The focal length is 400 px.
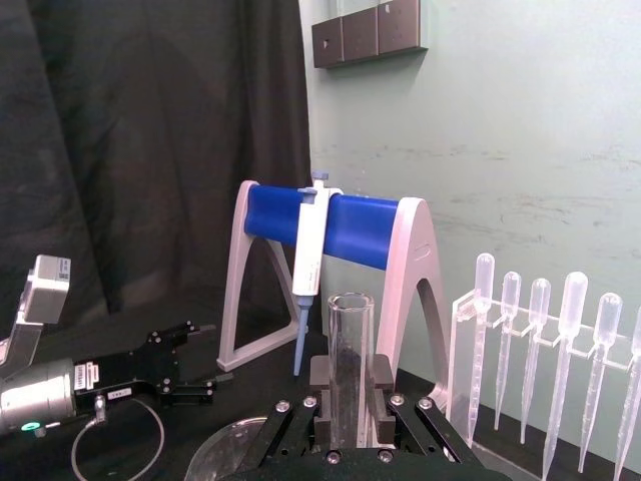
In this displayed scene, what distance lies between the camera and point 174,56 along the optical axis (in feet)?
2.525

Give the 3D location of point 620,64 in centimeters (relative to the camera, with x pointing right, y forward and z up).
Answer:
(42.3, 55.1, 24.9)

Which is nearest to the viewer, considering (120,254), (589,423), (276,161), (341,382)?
(341,382)

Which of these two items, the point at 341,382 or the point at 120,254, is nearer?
the point at 341,382

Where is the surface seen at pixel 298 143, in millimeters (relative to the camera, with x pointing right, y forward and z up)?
(-50, 940, 232)

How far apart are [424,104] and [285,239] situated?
442 millimetres

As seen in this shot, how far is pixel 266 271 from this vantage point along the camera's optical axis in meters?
1.032

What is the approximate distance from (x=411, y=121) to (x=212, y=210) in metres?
0.472

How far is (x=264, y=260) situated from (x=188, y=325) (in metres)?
0.541

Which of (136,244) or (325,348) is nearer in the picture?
(325,348)

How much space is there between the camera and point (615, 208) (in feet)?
1.945

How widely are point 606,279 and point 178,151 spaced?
2.685 feet

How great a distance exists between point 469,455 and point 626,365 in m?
0.239

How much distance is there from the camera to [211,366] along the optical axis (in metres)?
0.618

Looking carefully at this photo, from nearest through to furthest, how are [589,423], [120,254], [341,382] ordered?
[341,382]
[589,423]
[120,254]

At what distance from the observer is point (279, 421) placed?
0.425 feet

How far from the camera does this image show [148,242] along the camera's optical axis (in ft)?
2.728

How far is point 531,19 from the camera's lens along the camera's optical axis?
61.2 centimetres

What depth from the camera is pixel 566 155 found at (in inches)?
24.41

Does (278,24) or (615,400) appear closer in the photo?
(615,400)

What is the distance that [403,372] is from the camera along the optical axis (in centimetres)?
57.5

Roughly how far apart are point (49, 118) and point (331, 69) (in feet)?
1.851

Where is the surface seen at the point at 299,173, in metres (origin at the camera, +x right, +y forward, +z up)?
(-0.048, 0.958, 0.163)
